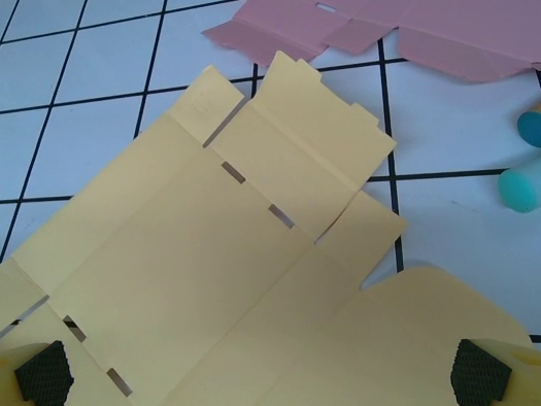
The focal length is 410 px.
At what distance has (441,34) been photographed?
0.999ft

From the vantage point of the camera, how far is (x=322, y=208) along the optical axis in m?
0.265

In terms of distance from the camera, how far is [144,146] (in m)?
0.279

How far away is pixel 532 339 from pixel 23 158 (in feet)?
1.314

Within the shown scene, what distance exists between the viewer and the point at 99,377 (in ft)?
0.801

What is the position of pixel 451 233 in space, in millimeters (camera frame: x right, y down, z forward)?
(108, 18, 248)

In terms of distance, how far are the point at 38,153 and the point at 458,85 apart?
346 millimetres

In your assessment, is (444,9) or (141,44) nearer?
(444,9)

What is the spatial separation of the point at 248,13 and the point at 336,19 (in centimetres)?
8.0

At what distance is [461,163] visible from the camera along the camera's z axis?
0.873 feet

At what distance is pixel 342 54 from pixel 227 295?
208 mm

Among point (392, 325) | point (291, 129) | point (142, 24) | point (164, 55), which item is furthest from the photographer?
point (142, 24)

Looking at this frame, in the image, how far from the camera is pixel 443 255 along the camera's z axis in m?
0.243

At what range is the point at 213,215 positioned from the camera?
0.889 ft

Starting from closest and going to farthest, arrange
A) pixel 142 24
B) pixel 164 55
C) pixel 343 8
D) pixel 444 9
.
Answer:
pixel 444 9 < pixel 343 8 < pixel 164 55 < pixel 142 24

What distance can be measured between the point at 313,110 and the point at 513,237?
13.9 cm

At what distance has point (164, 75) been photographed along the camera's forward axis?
360 millimetres

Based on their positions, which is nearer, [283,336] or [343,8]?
[283,336]

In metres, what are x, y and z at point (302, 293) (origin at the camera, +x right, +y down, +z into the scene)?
(0.019, 0.055, 0.249)

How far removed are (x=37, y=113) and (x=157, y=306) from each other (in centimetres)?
24.4

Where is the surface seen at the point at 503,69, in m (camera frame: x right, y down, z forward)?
(0.153, -0.088, 0.276)

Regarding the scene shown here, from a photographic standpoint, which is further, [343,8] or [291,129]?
[343,8]

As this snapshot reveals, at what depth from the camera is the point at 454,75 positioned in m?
0.296
